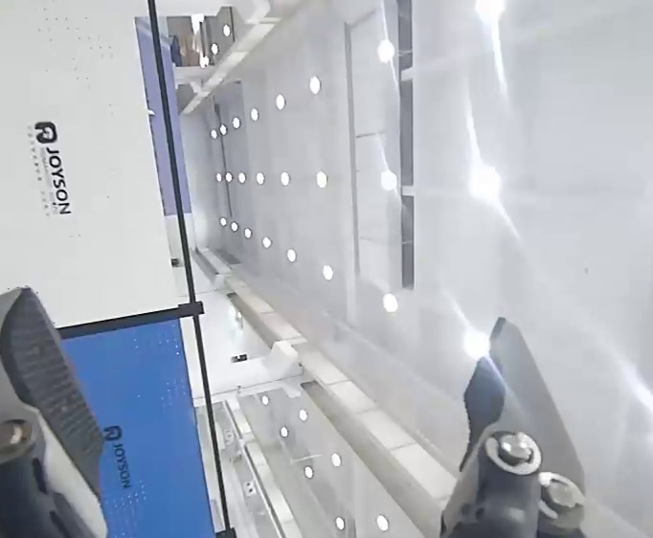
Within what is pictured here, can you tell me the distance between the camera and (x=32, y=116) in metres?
1.890

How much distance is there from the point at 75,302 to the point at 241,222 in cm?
1203.1

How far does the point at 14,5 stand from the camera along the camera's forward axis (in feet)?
5.860

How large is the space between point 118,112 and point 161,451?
174.3 centimetres

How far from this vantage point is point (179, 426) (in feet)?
7.751

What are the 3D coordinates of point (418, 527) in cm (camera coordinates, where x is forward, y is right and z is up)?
(839.9, 175.0, -484.9)

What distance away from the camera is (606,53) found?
5369 mm

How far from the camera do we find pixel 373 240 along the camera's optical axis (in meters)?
11.079

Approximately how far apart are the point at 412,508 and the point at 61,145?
8.822 m

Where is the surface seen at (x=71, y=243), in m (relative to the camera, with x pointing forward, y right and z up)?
(2.038, -1.196, 0.128)

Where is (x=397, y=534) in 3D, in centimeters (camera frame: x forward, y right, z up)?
(862.1, 140.3, -513.5)

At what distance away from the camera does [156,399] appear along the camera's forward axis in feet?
7.533

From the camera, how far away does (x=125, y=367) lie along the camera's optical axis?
2216 millimetres

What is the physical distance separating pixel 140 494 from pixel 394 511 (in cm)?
771.5

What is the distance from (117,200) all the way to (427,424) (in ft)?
28.366

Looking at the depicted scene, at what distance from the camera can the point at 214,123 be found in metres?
13.447

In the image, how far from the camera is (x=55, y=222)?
1.996 meters
